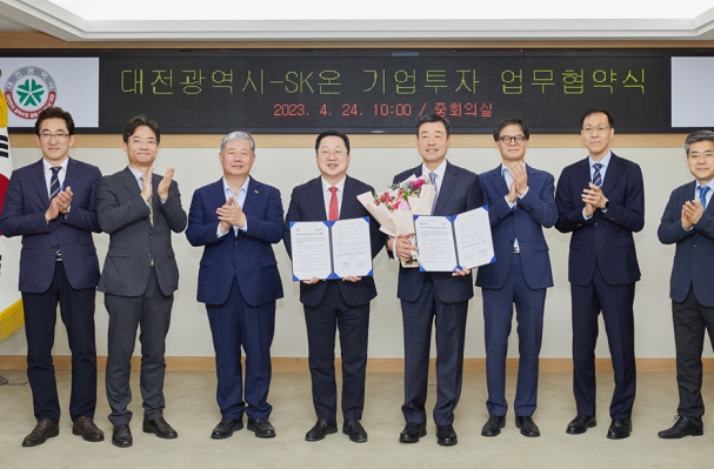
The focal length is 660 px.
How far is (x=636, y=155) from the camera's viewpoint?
5575 mm

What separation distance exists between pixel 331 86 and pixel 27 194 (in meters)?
2.59

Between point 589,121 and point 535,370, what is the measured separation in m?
1.51

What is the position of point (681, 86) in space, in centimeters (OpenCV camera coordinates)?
(271, -124, 546)

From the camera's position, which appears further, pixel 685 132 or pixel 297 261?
pixel 685 132

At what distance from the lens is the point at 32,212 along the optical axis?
3.83 m

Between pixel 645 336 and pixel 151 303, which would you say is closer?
pixel 151 303

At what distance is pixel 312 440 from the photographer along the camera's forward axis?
3767mm

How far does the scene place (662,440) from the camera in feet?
12.3

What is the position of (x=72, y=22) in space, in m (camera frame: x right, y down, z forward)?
(-2.21, -1.65, 5.19)

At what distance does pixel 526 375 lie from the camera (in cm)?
391

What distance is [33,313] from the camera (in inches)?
149

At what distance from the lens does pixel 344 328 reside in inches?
150

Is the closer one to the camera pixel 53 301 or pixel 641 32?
pixel 53 301

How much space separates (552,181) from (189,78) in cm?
319

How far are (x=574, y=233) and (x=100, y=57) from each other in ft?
13.4

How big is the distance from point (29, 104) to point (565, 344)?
16.4 feet

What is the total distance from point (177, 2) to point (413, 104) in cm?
214

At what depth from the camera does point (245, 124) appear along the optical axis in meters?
5.58

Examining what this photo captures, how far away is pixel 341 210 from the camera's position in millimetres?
3790

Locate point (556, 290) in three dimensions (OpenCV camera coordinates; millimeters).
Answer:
(1721, 486, 5645)
